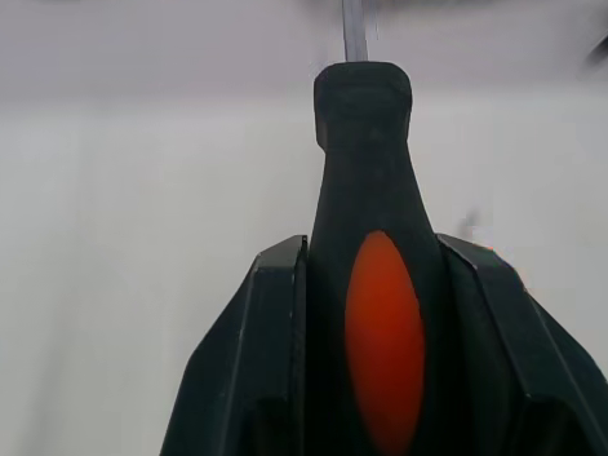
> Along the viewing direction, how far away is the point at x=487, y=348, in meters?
0.063 m.
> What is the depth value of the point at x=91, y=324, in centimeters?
17.9 cm.
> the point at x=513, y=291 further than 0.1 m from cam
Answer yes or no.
No.
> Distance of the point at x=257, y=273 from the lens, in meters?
0.075 m.
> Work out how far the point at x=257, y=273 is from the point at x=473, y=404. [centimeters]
3.4 cm.
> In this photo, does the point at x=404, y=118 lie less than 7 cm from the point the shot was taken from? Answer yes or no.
No.
